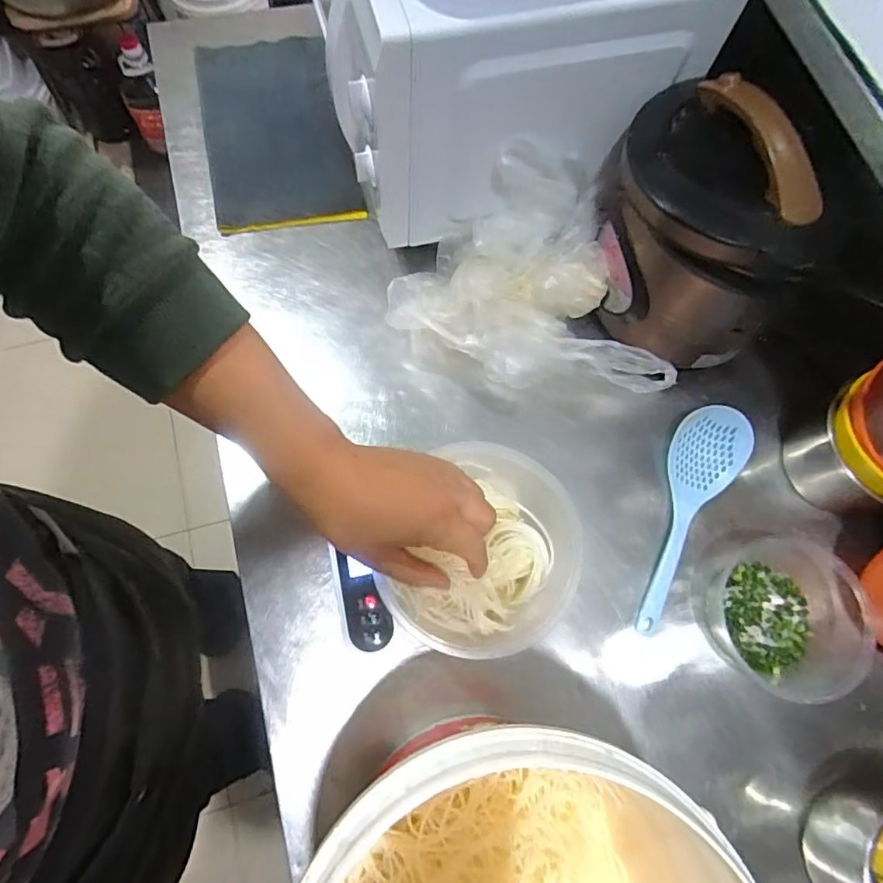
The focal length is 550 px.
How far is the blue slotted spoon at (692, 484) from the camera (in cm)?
56.8
